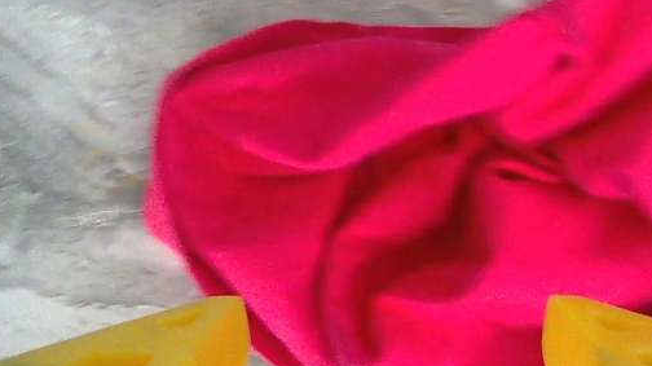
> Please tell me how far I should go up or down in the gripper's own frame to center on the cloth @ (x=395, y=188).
0.027m down
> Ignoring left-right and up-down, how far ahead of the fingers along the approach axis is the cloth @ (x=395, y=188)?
0.092m
